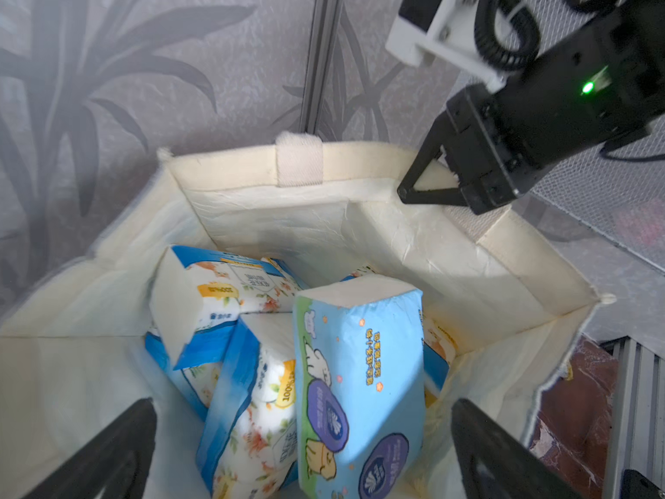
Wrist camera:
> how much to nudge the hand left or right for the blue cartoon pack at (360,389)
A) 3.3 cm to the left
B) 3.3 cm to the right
B) 3.3 cm to the right
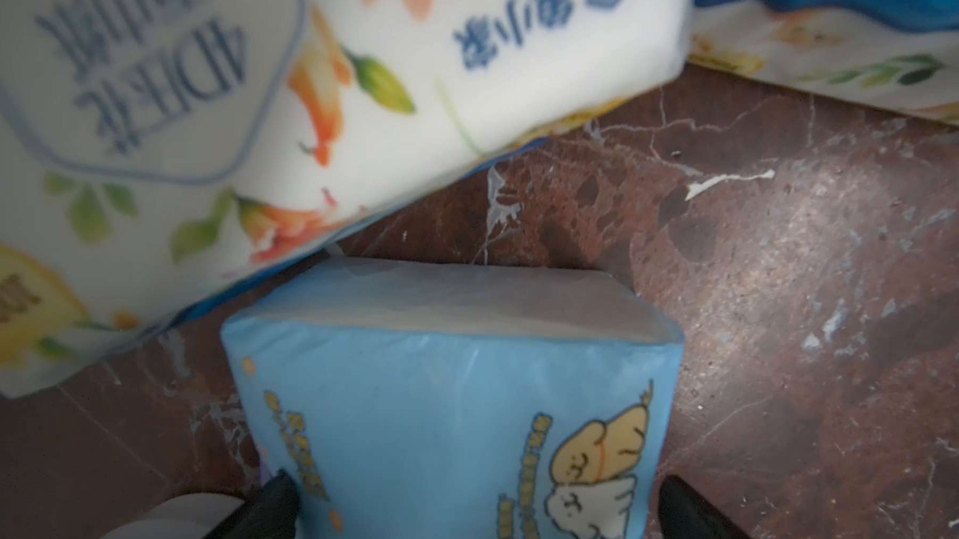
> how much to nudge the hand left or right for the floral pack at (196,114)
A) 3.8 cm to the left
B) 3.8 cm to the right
A) 3.8 cm to the left
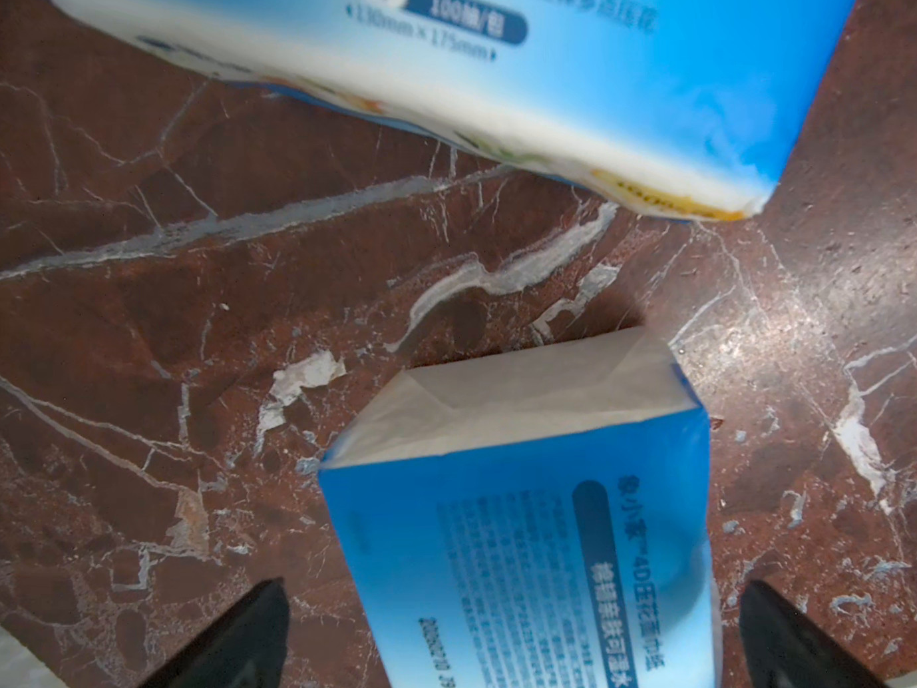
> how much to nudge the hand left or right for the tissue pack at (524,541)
0.1 cm to the right
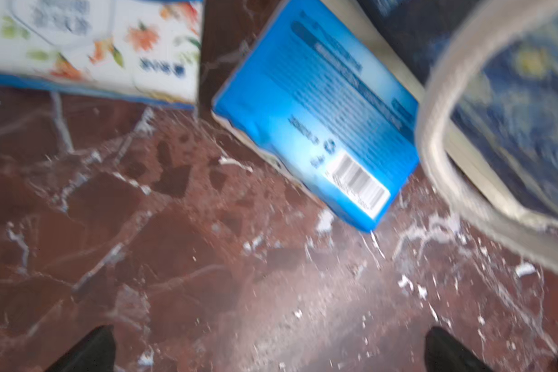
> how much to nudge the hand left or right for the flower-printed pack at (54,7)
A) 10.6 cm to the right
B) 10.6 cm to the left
B) 10.6 cm to the left
